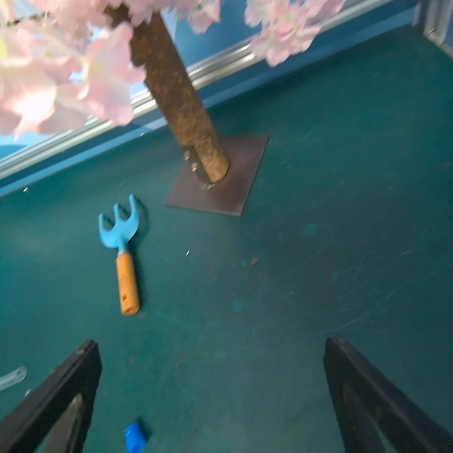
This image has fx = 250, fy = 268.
- how far forward must the claw go to be level with the square plate at 234,187
Measure in centimeters.
= 29.4
- What lateral offset separates the square plate at 234,187 from the gripper's fingertips in centimeters?
= 3.9 to the right
